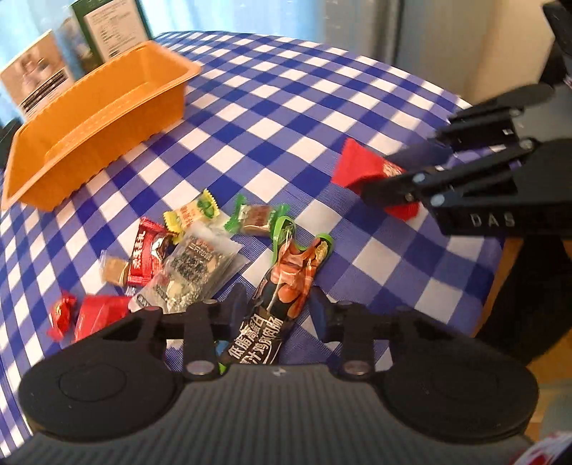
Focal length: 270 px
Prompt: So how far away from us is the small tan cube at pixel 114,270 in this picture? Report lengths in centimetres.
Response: ~17.9 cm

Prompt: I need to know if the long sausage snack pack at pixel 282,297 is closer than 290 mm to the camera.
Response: yes

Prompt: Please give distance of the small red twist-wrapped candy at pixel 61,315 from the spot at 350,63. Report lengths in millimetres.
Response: ~458 mm

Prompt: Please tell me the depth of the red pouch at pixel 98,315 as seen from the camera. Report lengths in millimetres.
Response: ~145 mm

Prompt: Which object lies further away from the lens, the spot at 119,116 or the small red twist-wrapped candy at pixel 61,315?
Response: the spot at 119,116

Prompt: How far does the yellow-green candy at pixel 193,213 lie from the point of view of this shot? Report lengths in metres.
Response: ~0.199 m

